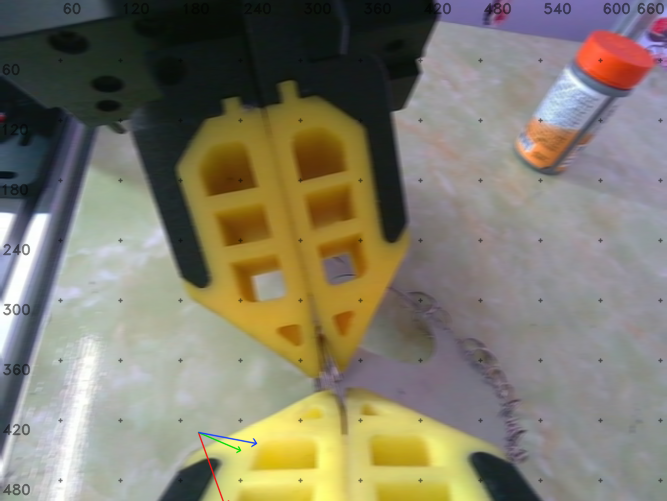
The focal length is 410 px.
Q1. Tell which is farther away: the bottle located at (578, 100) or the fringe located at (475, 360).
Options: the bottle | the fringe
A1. the bottle

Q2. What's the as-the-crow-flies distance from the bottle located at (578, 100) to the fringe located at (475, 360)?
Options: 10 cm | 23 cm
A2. 23 cm

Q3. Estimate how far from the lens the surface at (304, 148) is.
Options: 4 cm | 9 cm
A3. 9 cm

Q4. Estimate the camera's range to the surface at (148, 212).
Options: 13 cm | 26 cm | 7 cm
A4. 26 cm

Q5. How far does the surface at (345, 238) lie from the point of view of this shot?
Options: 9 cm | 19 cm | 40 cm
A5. 9 cm

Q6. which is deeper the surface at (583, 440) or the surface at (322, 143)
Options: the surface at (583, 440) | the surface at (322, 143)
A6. the surface at (583, 440)

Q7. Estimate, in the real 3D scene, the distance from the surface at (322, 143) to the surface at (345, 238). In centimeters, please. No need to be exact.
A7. 2 cm

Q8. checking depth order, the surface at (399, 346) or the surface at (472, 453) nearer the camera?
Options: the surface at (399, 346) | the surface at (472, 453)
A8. the surface at (472, 453)

